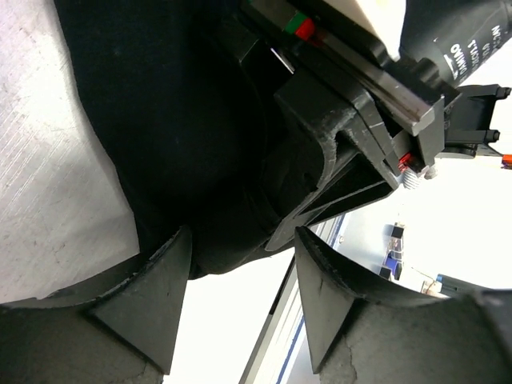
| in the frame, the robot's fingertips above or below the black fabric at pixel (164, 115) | Below. |
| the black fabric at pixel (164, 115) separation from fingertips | 6.3 cm. |
